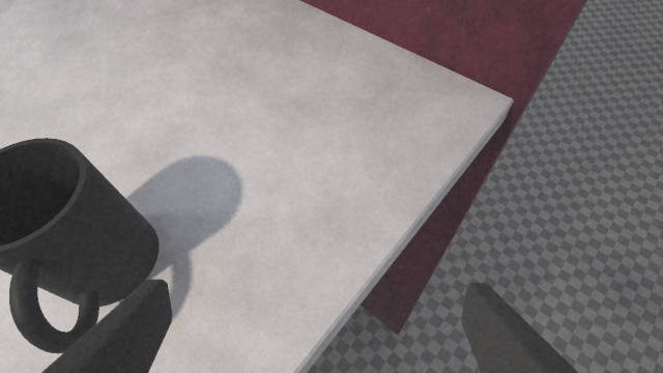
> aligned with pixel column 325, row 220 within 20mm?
Nope.
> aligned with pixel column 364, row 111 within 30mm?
Nope.
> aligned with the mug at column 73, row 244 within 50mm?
Nope.
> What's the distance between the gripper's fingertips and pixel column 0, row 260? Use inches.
6
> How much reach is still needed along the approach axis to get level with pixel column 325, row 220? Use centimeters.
14
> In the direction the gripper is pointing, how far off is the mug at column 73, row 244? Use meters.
0.06
